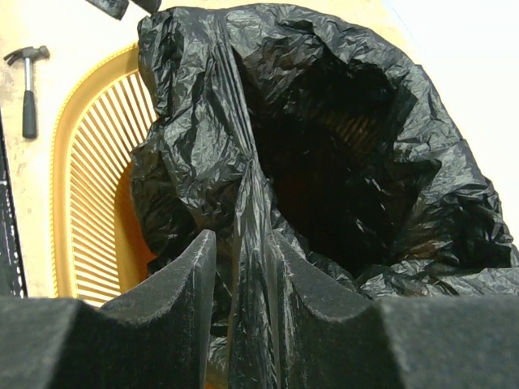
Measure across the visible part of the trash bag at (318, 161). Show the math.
Actual size ~ 21.9 cm
Edge pixels: (141, 226), (447, 114)
Apparent size = sqrt((447 - 141)**2 + (226 - 114)**2) = 326 px
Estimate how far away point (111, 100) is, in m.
0.235
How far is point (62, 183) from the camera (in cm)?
19.9
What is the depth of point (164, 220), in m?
0.257
